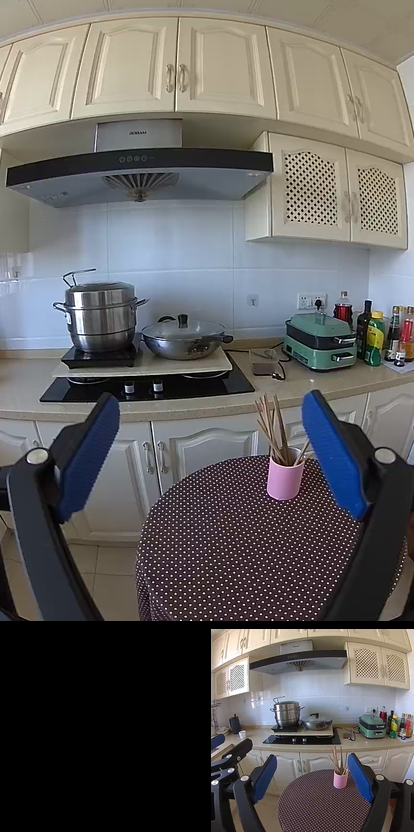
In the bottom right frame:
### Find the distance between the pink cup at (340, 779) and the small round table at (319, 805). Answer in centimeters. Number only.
18.5

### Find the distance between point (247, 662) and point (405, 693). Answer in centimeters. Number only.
189.8

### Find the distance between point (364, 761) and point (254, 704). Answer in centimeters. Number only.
157.9

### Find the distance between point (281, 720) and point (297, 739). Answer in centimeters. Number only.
24.2

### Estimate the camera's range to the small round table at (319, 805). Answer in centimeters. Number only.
49.7

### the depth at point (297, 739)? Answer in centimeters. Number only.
111.7

